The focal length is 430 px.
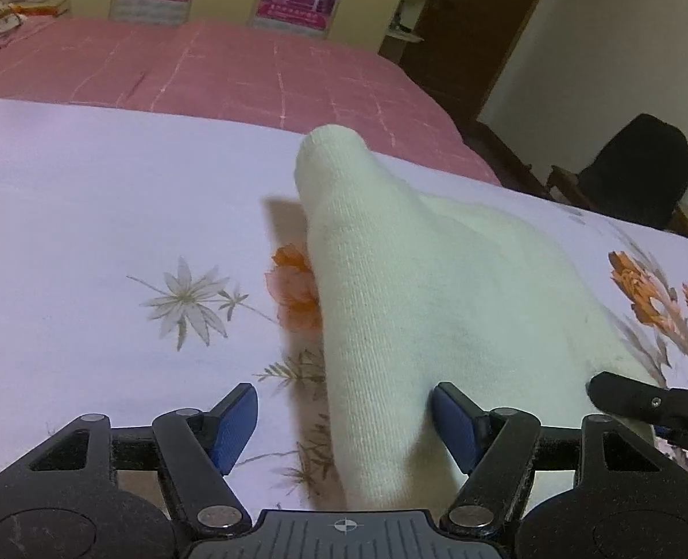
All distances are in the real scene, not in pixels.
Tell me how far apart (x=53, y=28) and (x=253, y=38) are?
0.880 meters

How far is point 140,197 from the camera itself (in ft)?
0.755

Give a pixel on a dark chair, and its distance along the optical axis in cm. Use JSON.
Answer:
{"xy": [633, 169], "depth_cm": 196.2}

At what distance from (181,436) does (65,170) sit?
223mm

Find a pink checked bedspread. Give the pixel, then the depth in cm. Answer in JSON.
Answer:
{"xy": [231, 65], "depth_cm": 118.7}

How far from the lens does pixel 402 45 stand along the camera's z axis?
2673mm

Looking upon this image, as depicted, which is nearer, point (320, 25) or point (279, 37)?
point (279, 37)

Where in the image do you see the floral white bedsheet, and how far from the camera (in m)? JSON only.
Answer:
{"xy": [59, 214], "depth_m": 0.198}

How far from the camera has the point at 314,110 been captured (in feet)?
3.651

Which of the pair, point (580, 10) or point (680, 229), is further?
point (580, 10)

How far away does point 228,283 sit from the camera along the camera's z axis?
208 millimetres

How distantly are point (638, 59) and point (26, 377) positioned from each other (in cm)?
316.1

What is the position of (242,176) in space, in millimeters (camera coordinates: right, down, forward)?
(-66, -67, 267)

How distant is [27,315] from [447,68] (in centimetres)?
345.0

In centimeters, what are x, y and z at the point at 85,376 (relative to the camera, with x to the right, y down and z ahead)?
(-10.4, 3.9, 14.6)

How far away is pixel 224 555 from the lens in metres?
0.052

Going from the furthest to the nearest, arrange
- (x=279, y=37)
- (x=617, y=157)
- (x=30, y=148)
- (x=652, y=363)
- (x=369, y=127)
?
(x=617, y=157) > (x=279, y=37) > (x=369, y=127) > (x=652, y=363) > (x=30, y=148)

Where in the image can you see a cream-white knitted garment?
[404, 295]

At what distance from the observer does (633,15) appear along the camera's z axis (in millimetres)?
1983

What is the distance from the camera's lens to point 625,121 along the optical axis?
7.234 feet

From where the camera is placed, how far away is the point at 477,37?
9.357ft
